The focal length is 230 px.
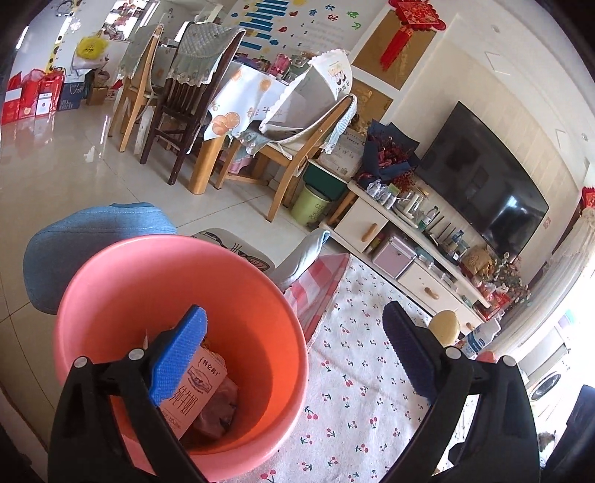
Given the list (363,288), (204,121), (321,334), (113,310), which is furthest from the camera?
(204,121)

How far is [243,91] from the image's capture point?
918 mm

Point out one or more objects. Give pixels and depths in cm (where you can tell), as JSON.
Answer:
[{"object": "milk carton", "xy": [197, 386]}, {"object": "pink bin", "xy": [112, 282], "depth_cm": 16.5}]

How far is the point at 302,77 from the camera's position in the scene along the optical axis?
2.750 feet

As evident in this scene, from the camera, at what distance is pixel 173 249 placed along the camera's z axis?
8.59 inches

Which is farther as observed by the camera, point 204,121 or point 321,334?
point 204,121

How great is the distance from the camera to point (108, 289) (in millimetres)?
160

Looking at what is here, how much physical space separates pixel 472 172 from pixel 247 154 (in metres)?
1.672

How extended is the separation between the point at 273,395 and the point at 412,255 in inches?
54.82

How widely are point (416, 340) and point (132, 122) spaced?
169.7 centimetres

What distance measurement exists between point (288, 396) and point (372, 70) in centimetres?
187.6

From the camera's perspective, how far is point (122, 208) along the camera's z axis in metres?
0.235

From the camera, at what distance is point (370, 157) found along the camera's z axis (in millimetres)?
1318

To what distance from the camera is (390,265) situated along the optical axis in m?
1.384

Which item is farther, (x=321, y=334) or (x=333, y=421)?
(x=321, y=334)

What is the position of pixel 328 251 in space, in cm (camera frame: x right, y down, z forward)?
(22.5, 5.8, 146.3)

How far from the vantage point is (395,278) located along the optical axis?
4.602 feet

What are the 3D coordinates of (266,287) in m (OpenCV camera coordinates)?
(-0.028, 0.045, 0.228)
